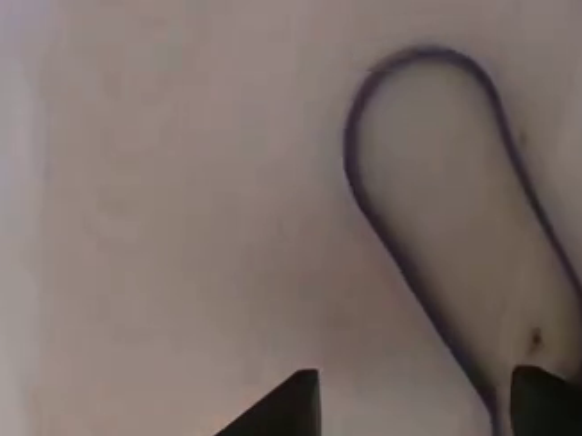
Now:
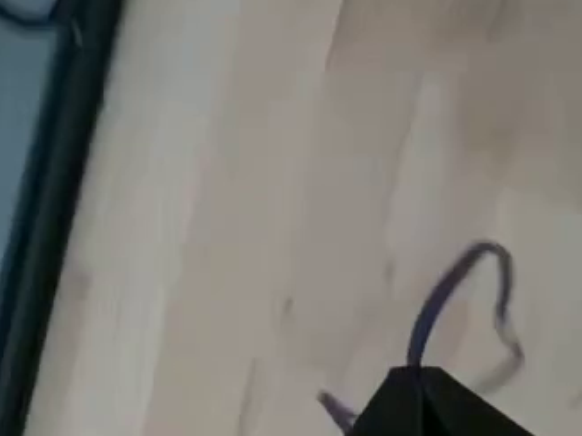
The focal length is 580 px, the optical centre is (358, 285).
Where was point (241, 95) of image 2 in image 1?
out of view
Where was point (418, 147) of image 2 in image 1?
out of view
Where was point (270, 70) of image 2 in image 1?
out of view
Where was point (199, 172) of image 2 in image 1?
[47, 127]
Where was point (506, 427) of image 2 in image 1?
on the gripper
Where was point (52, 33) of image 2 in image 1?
out of view
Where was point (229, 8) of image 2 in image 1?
out of view
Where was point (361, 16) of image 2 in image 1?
out of view
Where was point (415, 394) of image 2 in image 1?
on the gripper
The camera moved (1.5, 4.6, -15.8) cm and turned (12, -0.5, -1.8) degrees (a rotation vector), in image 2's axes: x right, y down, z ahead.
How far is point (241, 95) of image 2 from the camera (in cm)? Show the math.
Same point in image 1: out of view, so can't triangulate
Depth by eye: about 27.6 cm
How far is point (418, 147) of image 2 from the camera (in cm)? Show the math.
Same point in image 1: out of view, so can't triangulate
Depth by eye: about 26.0 cm
